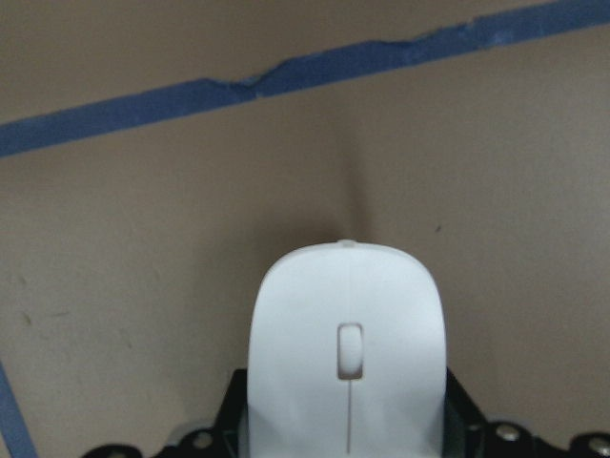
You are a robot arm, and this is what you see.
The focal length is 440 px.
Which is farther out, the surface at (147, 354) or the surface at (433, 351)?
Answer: The surface at (147, 354)
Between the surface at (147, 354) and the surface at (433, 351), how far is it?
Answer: 10.0 centimeters
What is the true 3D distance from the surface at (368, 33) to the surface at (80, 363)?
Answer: 15.1 centimeters
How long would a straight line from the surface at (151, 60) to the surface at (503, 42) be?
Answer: 11.2 centimeters
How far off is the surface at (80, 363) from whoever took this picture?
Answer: 16.1 centimeters
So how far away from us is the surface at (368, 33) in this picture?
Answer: 13.9 centimeters
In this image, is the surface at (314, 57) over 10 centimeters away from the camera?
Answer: Yes
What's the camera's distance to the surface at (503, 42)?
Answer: 14.1 centimeters
